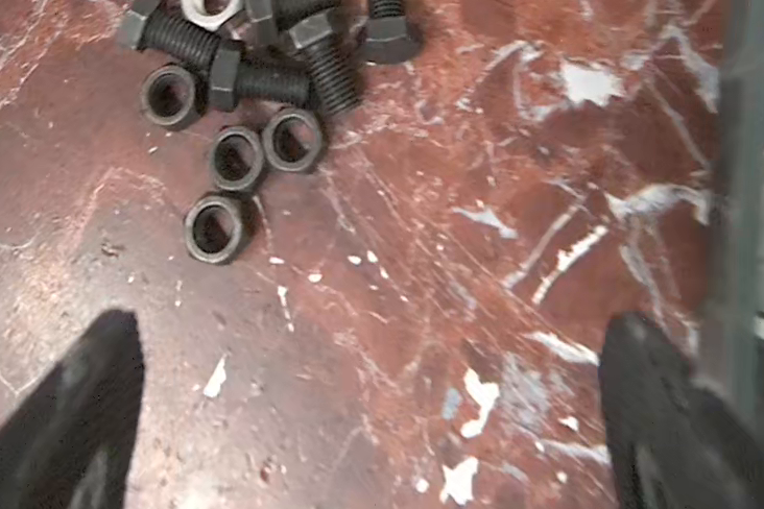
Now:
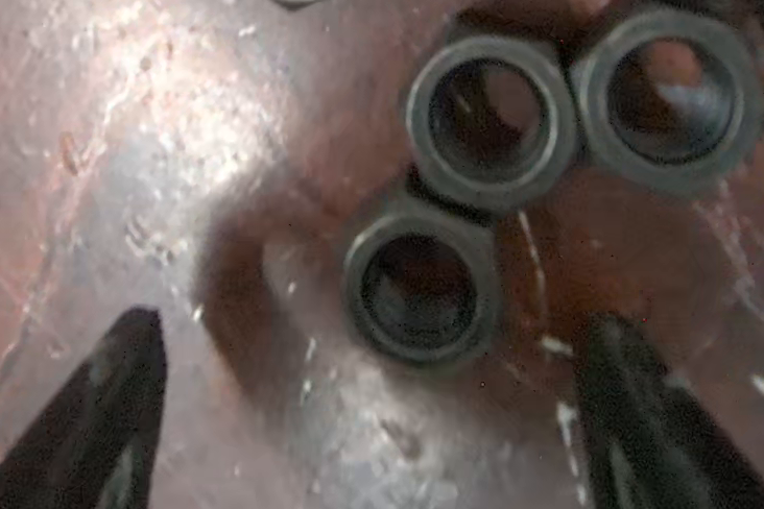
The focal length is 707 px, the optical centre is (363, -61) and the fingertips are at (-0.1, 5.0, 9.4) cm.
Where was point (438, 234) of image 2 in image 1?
[219, 203]
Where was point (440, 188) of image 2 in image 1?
[221, 188]
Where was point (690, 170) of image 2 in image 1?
[299, 161]
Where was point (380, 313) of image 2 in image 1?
[200, 242]
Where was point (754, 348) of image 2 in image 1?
[348, 244]
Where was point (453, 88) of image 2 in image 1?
[222, 148]
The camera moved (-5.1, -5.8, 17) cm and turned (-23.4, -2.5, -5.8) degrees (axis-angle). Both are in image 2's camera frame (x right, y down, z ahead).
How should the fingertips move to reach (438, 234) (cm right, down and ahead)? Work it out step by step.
In image 1: (219, 203)
Lens distortion: small
Corrected for the turn = (219, 203) rotated by (23.4, 2.5, 5.8) degrees = (249, -111)
Shift in y = -111 - 234 = -345 px
Pixels from centre = -111 - (-61) = -50 px
Depth = (focal length * move down - pixels from centre * move ahead) / shift = (707 * (-5.8) - (-50) * 17) / (-345) = (-4100.6 - (-850)) / (-345) = -3250.6 / (-345) = 9.4 cm
Right of the camera ~ 1.0 cm
Down from the camera ~ 3.7 cm
From the fingertips = (right, down, depth) - fingertips = (1.0, 3.7, 9.4) - (-0.1, 5.0, 9.4) = (1.1, -1.3, 0.0) cm
Is that point where the fingertips would close? maybe
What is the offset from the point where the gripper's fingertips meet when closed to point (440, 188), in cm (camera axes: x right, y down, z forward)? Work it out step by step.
In image 1: (221, 188)
Lens distortion: small
Corrected for the turn = (221, 188) rotated by (23.4, 2.5, 5.8) degrees = (251, -124)
Shift in y = -124 - 188 = -312 px
Pixels from centre = -124 - (-61) = -63 px
Depth = (focal length * move down - pixels from centre * move ahead) / shift = (707 * (-5.8) - (-63) * 17) / (-312) = (-4100.6 - (-1071)) / (-312) = -3029.6 / (-312) = 9.7 cm
Right of the camera ~ 1.1 cm
Down from the camera ~ 3.2 cm
From the fingertips = (right, down, depth) - fingertips = (1.1, 3.2, 9.7) - (-0.1, 5.0, 9.4) = (1.2, -1.8, 0.3) cm
Is that point where the fingertips would close? maybe
